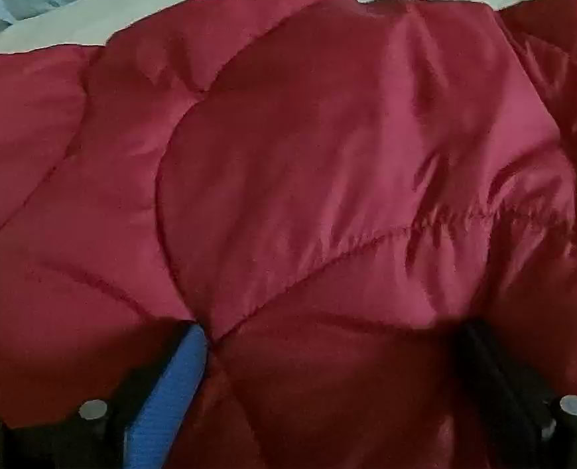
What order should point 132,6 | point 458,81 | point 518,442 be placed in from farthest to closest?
point 132,6
point 458,81
point 518,442

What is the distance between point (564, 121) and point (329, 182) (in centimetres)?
8.8

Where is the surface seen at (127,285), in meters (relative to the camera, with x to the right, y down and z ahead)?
(-0.052, 0.017, 0.124)

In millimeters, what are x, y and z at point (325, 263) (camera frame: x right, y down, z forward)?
(10, 8, 111)

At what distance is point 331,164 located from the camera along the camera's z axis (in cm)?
11.6

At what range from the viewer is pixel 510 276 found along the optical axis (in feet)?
0.332

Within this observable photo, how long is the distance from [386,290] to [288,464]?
53 millimetres

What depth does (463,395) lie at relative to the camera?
9.2 centimetres

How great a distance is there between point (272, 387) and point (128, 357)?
4.5 centimetres

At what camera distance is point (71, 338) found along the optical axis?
0.385ft

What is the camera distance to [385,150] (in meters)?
0.116

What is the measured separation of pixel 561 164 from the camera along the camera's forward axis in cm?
10.8

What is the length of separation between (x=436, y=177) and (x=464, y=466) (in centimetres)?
8.0

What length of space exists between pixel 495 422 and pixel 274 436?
0.183 feet

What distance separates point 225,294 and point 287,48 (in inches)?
3.66

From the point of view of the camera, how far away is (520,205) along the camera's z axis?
0.344ft

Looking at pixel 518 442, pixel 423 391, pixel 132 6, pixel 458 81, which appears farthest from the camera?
pixel 132 6

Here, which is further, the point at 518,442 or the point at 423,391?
the point at 423,391

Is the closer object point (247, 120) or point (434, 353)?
point (434, 353)

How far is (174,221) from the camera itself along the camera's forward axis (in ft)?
0.425

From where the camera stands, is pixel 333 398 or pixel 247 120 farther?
pixel 247 120

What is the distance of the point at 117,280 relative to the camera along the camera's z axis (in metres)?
0.124

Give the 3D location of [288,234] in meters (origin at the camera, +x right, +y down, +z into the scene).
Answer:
(0.000, 0.000, 0.114)
